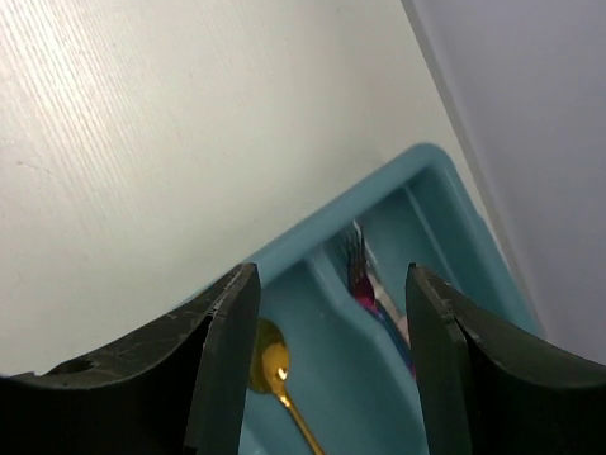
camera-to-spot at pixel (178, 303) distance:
37 centimetres.
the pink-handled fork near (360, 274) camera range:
44 centimetres.
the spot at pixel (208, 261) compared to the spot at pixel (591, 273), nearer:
The spot at pixel (208, 261).
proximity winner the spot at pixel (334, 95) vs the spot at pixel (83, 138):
The spot at pixel (83, 138).
